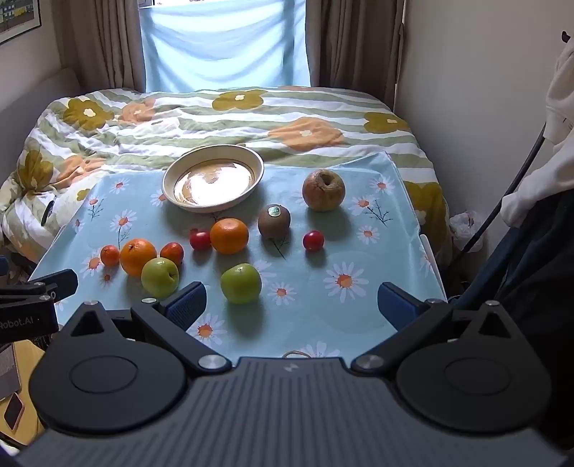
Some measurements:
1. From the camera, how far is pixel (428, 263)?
0.343 m
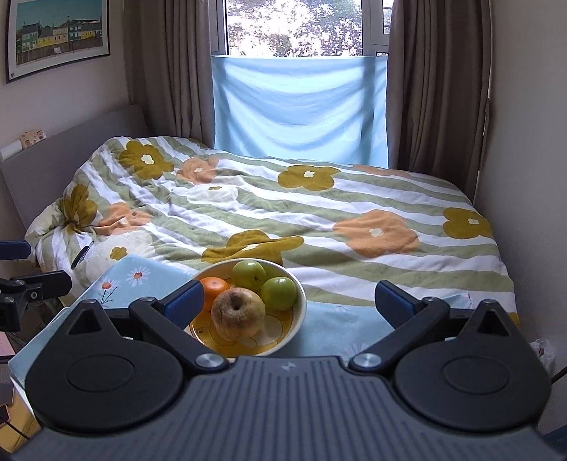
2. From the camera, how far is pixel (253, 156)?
1.717 m
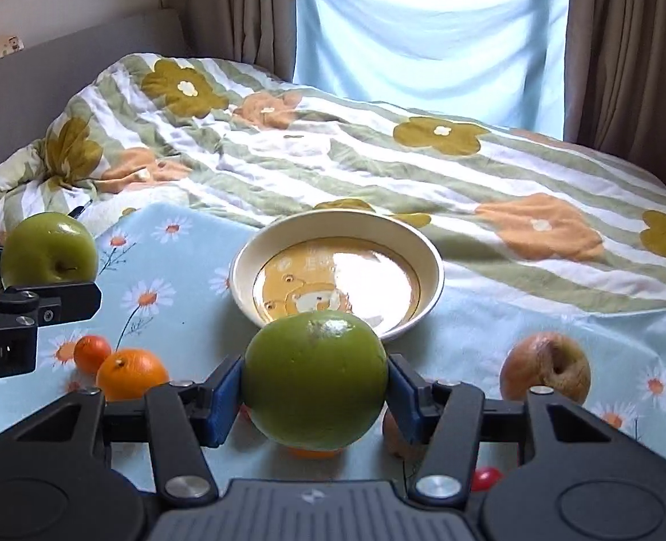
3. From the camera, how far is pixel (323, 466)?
0.278 m
